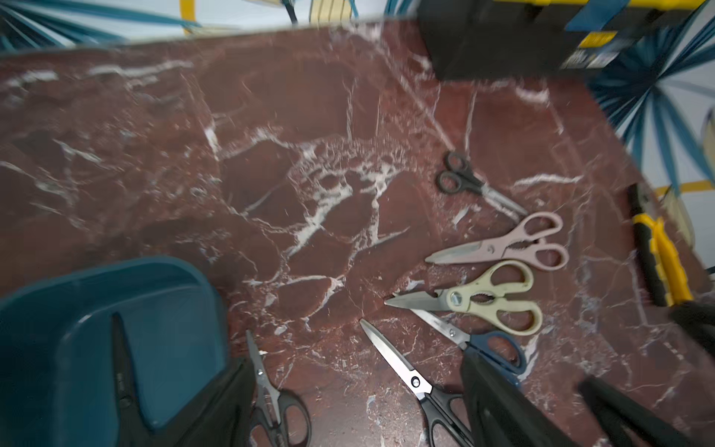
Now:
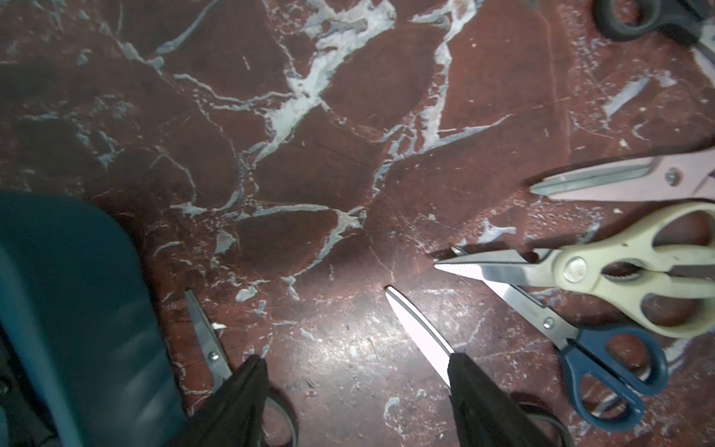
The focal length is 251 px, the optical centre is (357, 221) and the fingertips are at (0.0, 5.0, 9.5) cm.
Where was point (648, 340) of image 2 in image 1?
[508, 338]
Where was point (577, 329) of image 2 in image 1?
[468, 335]
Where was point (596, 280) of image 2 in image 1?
[468, 304]
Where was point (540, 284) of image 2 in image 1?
[441, 309]
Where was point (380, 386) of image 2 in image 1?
[362, 387]
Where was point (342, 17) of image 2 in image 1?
[329, 192]
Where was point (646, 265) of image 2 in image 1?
[492, 294]
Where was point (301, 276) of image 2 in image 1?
[312, 317]
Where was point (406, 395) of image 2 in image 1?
[379, 393]
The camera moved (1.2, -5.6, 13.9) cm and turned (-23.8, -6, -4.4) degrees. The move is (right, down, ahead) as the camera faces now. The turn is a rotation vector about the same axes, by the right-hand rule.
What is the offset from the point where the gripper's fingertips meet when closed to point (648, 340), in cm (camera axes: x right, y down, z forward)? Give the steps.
In image 1: (508, 338)
Lens distortion: small
With the camera's turn undone = (508, 338) rotated by (23.8, 6, 4.4) degrees = (522, 241)
Parallax in x = 522 - 648 = -126 px
Pixels from centre = 522 - 357 = 165 px
Depth = (focal length * move right - pixels from centre * move ahead) / parallax = (251 * 1.2 - 165 * 13.9) / (-126) = (301.2 - 2293.5) / (-126) = -1992.3 / (-126) = 15.8 cm
Right of the camera ~ 18.4 cm
Down from the camera ~ 7.0 cm
Offset = (right, down, depth) - fingertips = (18.4, 7.0, 15.8) - (0.0, 5.0, 9.5) = (18.4, 2.0, 6.3) cm
Is that point where the fingertips would close? no
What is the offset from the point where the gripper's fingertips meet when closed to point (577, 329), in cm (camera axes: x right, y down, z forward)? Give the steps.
In image 1: (468, 335)
Lens distortion: small
With the camera's turn undone = (468, 335) rotated by (23.8, 6, 4.4) degrees = (483, 235)
Parallax in x = 483 - 577 = -94 px
Pixels from centre = 483 - 357 = 126 px
Depth = (focal length * move right - pixels from centre * move ahead) / parallax = (251 * 1.2 - 126 * 13.9) / (-94) = (301.2 - 1751.4) / (-94) = -1450.2 / (-94) = 15.4 cm
Right of the camera ~ 13.6 cm
Down from the camera ~ 6.2 cm
Offset = (right, down, depth) - fingertips = (13.6, 6.2, 15.4) - (0.0, 5.0, 9.5) = (13.6, 1.2, 5.9) cm
Is that point where the fingertips would close? no
